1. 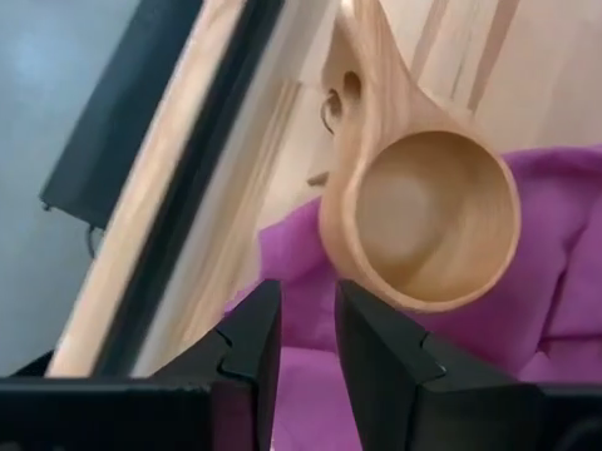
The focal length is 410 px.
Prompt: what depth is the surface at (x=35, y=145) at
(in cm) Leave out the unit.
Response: 101.7

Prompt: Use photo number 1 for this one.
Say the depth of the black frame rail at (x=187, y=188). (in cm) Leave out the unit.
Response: 22.7

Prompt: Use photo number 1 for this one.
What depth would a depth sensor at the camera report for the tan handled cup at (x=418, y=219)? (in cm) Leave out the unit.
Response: 24.3

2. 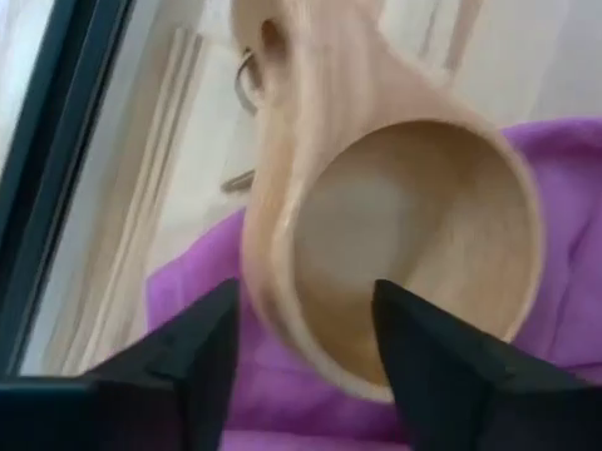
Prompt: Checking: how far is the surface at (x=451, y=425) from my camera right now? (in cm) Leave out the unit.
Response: 7.1

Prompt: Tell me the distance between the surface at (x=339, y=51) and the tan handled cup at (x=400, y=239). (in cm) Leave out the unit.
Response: 8.8

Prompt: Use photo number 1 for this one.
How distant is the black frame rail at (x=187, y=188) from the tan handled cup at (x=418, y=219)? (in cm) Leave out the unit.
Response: 13.5

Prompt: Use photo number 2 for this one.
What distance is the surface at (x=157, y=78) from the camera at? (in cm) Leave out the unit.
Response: 15.8

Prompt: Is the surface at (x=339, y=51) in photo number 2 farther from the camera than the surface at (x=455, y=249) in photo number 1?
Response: no

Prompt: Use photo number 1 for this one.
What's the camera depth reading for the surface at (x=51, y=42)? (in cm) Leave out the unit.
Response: 103.5

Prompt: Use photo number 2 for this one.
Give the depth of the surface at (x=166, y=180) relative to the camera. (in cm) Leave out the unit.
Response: 16.2

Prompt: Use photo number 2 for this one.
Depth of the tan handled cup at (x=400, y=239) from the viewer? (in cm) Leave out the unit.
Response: 16.9

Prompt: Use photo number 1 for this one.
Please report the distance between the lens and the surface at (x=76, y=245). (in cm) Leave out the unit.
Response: 102.0

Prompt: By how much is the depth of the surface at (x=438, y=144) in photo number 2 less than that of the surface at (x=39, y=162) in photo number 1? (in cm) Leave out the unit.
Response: 88.9

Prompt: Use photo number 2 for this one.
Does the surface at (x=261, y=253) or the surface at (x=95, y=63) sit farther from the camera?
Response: surface at (x=95, y=63)

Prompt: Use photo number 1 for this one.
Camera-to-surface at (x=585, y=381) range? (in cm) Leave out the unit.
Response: 25.8

